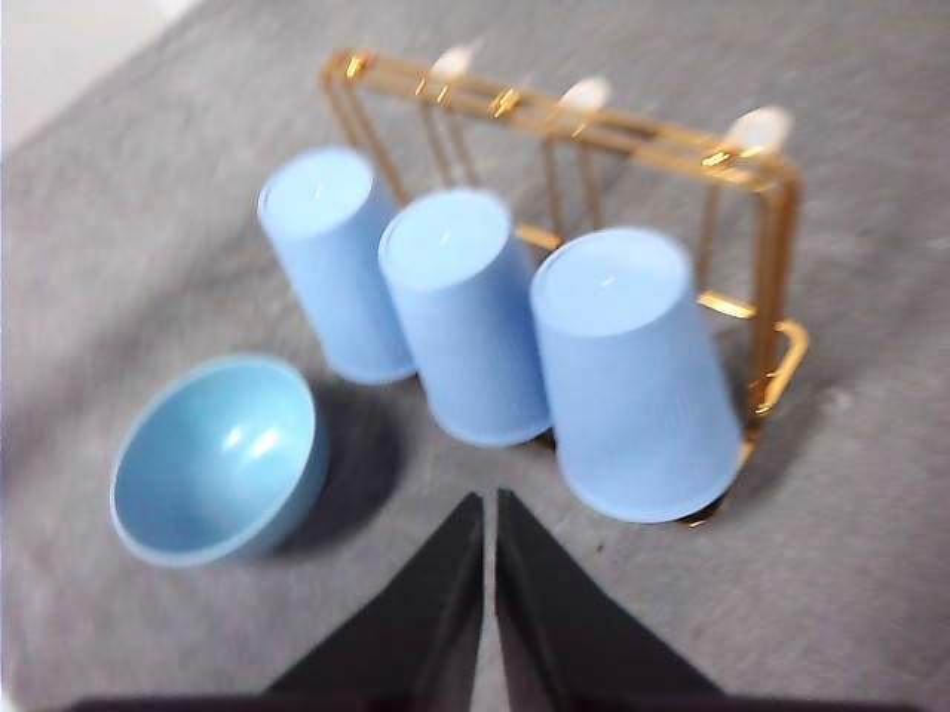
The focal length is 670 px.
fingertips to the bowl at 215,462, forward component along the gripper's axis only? 9.8 inches
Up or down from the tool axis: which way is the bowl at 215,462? down
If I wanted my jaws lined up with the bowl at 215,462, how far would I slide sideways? 6.4 inches to the left
